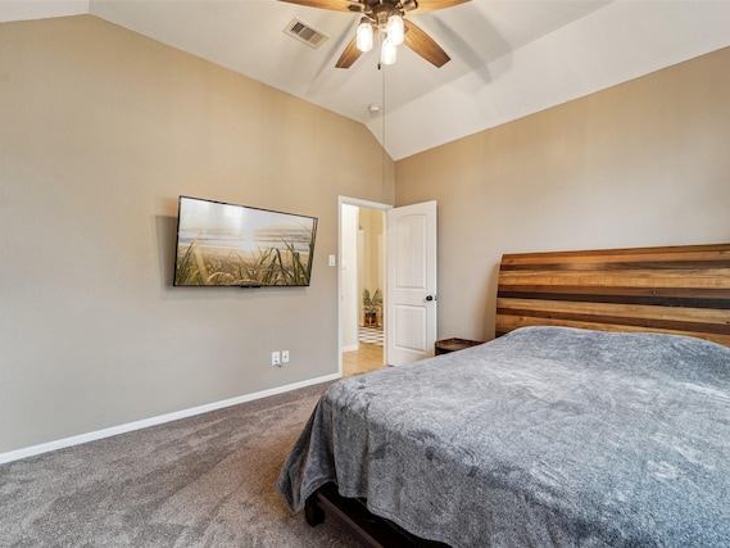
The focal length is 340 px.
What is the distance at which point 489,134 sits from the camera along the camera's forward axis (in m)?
3.54

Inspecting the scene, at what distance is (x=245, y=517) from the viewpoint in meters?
1.75

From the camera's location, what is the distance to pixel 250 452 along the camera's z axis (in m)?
2.38

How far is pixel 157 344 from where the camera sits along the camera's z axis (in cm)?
287

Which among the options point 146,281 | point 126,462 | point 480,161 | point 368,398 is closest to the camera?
point 368,398

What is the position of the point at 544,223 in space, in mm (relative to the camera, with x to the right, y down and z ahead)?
(1668, -462, 3091)

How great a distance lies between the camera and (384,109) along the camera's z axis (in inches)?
155

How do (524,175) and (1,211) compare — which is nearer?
(1,211)

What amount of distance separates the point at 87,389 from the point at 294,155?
2661 mm

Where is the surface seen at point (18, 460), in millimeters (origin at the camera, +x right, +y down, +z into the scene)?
(-2231, 1204, 2345)

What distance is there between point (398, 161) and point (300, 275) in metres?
2.09

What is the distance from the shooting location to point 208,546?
157cm

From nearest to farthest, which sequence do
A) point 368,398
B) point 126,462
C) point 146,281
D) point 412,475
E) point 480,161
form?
point 412,475, point 368,398, point 126,462, point 146,281, point 480,161

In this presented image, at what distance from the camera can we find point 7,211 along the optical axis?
7.69 feet

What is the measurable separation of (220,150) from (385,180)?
207cm

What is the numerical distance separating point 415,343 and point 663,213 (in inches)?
105

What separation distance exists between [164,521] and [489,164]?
12.3 ft

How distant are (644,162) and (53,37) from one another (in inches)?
172

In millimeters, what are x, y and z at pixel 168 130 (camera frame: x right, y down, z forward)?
(-1612, -1188, 2933)

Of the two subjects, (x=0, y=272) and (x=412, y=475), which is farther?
(x=0, y=272)

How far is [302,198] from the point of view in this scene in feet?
12.2

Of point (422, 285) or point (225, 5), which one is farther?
point (422, 285)

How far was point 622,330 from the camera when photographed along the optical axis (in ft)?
7.95
